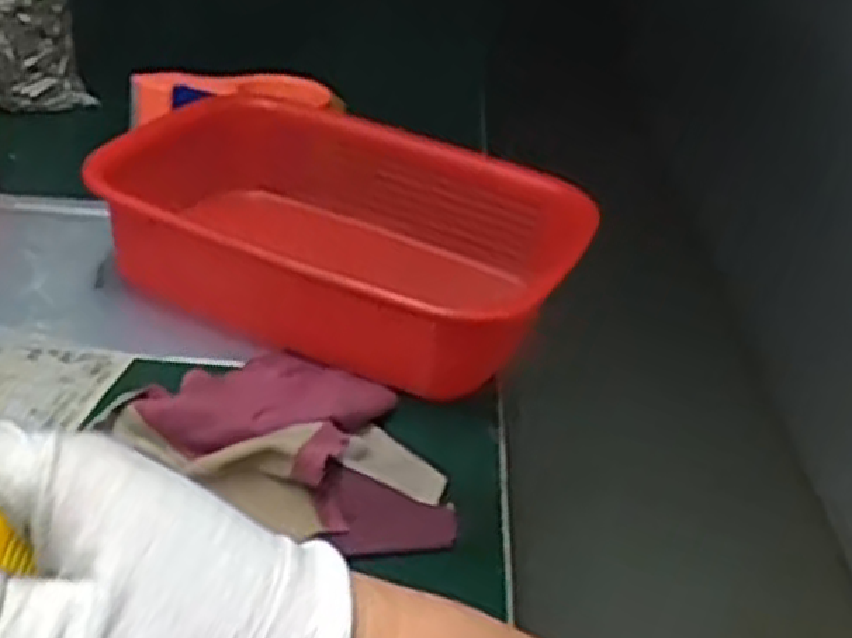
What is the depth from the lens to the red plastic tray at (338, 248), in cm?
68.7
